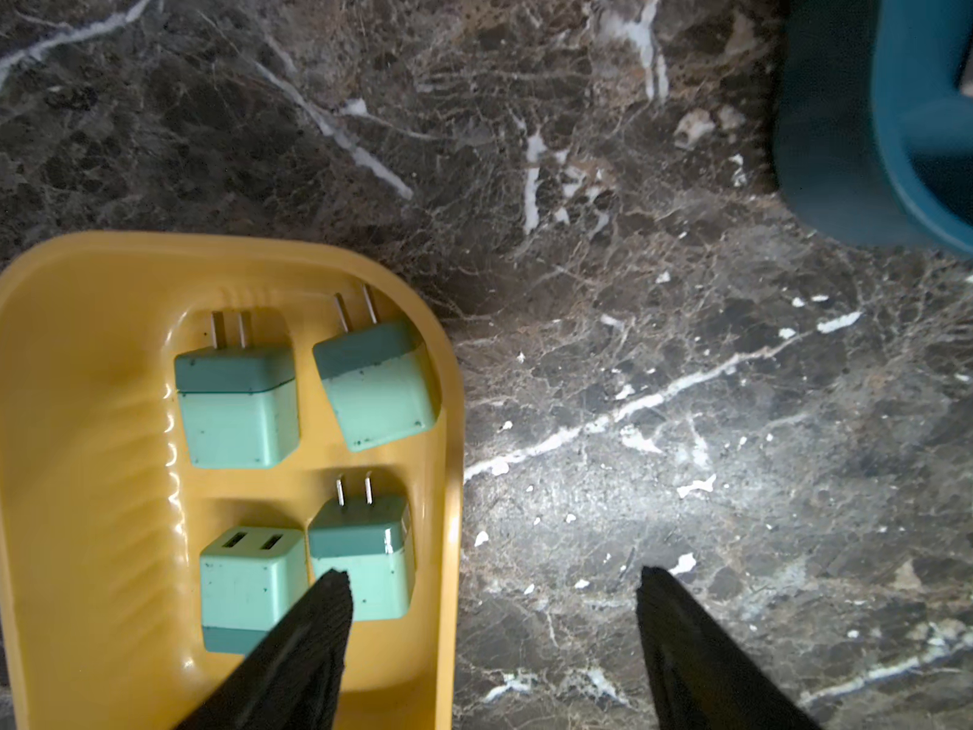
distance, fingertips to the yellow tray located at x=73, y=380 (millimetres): 179
